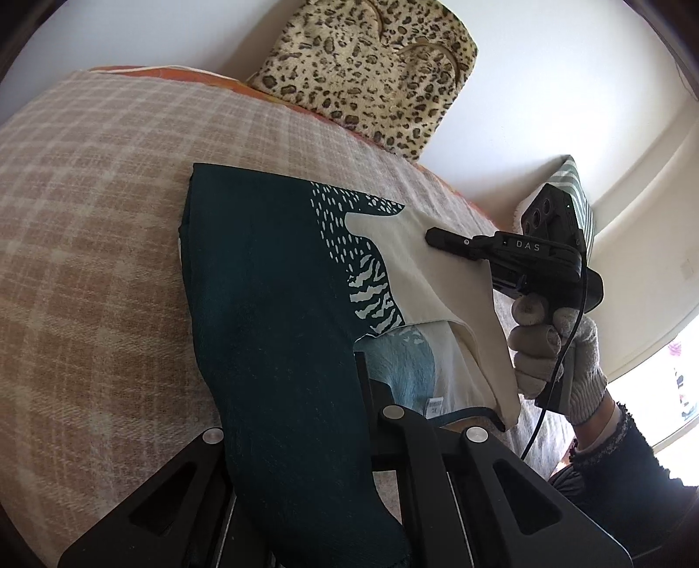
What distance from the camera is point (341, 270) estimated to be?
15.8 cm

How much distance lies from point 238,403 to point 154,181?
0.555 feet

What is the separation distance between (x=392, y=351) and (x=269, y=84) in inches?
17.69

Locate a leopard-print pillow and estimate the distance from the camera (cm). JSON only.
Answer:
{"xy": [367, 66], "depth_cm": 36.1}

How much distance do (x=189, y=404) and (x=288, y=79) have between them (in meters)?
0.471

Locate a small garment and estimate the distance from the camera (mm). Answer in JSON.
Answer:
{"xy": [262, 284], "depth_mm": 124}

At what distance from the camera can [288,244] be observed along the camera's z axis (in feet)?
0.498

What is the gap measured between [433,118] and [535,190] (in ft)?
1.893

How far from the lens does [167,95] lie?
21.3cm

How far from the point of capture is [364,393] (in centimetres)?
8.5

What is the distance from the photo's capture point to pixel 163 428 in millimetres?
83

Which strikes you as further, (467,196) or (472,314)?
(467,196)

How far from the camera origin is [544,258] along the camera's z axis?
16.6 centimetres

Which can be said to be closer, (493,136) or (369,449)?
(369,449)

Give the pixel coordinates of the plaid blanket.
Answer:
[88, 219]

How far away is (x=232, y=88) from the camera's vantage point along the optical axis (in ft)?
1.016

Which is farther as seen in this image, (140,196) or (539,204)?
(539,204)

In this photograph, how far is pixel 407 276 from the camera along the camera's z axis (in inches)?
7.21

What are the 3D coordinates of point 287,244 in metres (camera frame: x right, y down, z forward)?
(-0.033, -0.026, 0.151)

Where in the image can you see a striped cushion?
(577, 197)

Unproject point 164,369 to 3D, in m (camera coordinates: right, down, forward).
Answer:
(-0.081, 0.036, 0.098)
